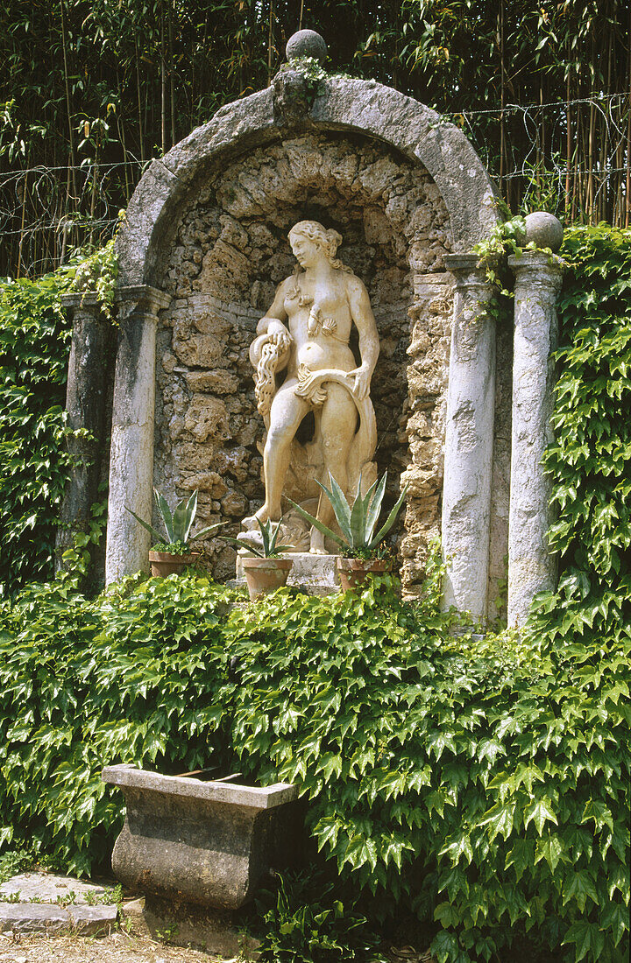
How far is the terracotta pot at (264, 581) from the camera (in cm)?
435.5
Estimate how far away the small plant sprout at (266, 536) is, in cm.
441.0
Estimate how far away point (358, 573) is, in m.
4.086
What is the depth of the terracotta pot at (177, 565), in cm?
470.3
